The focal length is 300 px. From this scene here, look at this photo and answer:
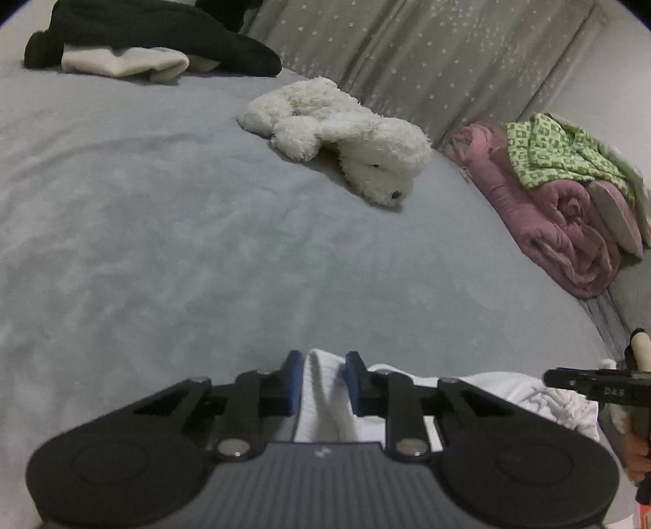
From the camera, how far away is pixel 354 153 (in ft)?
1.193

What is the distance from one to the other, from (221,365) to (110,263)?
8.9cm

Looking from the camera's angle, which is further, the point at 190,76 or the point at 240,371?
the point at 190,76

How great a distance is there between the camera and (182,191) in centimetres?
21.8

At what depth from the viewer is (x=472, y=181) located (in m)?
1.138

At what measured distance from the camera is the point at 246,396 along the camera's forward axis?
0.085 m

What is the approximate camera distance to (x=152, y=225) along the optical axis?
0.590 feet

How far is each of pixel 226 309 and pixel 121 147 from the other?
19.9 centimetres

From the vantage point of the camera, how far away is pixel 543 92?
4.882ft

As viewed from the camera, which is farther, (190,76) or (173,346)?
(190,76)

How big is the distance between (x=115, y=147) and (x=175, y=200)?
0.101 meters

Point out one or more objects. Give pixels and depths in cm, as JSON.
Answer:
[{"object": "white garment", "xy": [324, 391], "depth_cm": 16.2}, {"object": "pink blanket roll", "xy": [558, 220], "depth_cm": 71.1}, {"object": "grey bed", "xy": [204, 252], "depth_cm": 18.8}, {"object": "grey curtain", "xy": [427, 53], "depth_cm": 156.1}, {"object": "green patterned cloth", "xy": [558, 157], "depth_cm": 71.2}, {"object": "white plush dog", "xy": [346, 138], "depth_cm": 34.7}]

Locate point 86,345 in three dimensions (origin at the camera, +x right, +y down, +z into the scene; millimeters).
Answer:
(-112, 28, 110)

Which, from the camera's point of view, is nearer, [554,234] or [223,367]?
[223,367]

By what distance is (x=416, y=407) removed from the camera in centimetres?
7.9

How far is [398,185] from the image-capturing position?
391mm

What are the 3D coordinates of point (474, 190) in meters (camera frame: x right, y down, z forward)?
(0.559, -0.357, 0.992)

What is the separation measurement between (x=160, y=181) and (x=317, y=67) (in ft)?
6.913
